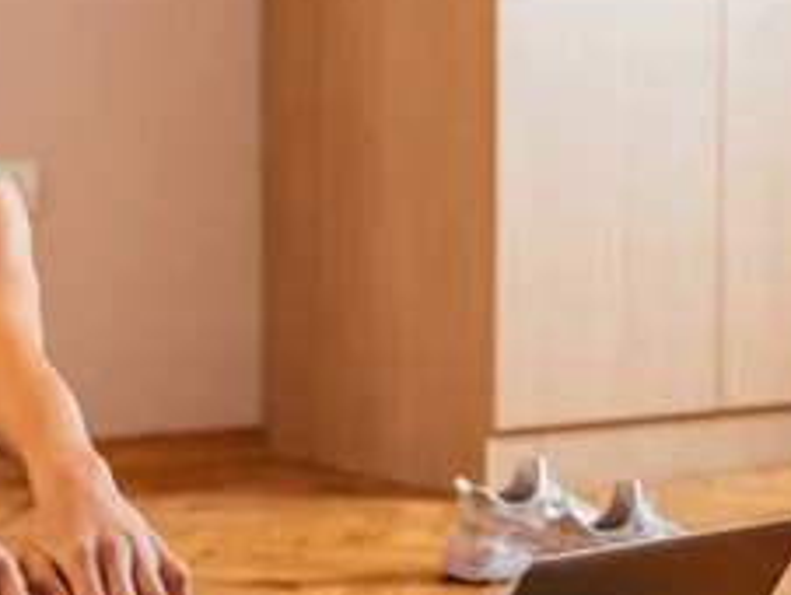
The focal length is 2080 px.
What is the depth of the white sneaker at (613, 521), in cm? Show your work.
Edges: (544, 553), (684, 531)
Actual size across the view ~ 17.9 cm
Size in the image = sqrt((684 - 544)**2 + (553 - 531)**2) = 142 px
Depth = focal length * actual size / size in the image = 2080 * 17.9 / 142 = 262.2 cm
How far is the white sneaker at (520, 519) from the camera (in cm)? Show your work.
Edges: (453, 515), (597, 515)
Actual size across the view ~ 18.2 cm
Size in the image = 597 - 453 = 144 px
Depth = focal length * actual size / size in the image = 2080 * 18.2 / 144 = 262.9 cm
